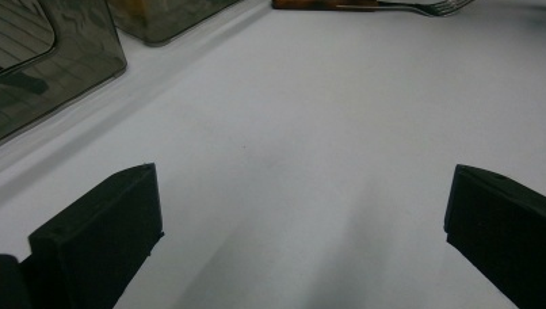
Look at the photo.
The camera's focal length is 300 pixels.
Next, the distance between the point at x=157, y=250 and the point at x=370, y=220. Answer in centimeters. 9.8
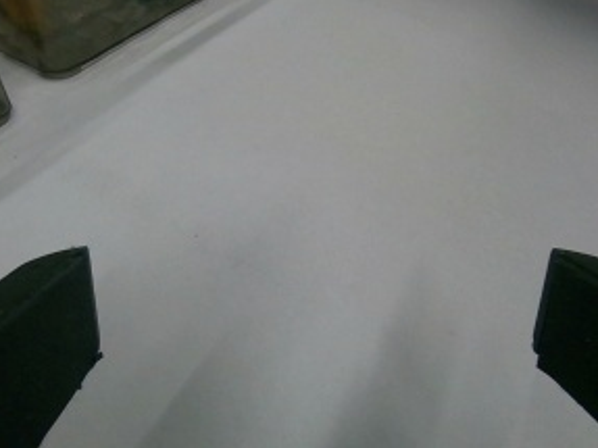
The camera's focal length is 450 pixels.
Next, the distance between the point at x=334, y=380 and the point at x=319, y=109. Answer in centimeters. 12.7
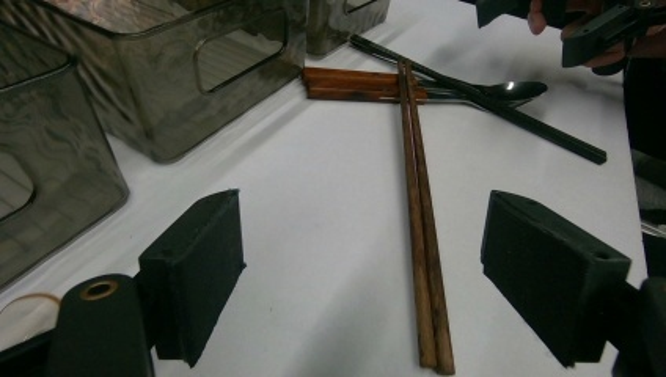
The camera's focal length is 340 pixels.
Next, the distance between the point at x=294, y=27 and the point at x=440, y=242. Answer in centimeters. 18.0
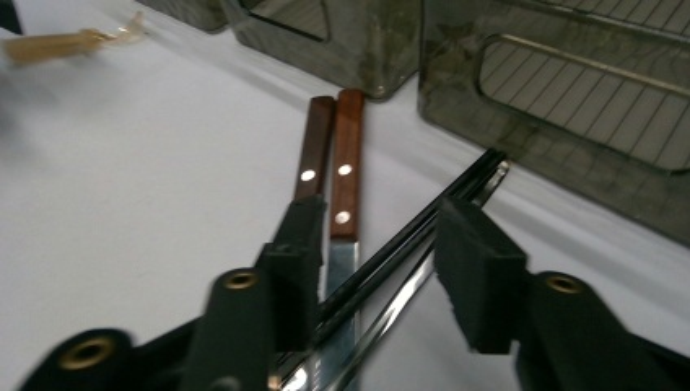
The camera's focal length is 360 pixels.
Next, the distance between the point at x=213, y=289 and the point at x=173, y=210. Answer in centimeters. 14.3
